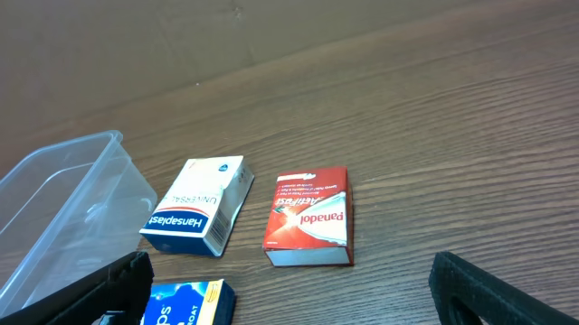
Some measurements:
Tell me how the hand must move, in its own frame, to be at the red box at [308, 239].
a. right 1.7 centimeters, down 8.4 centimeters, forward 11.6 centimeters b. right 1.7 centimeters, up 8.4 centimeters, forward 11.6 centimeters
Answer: a. right 1.7 centimeters, down 8.4 centimeters, forward 11.6 centimeters
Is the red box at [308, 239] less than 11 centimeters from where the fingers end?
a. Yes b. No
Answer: b. No
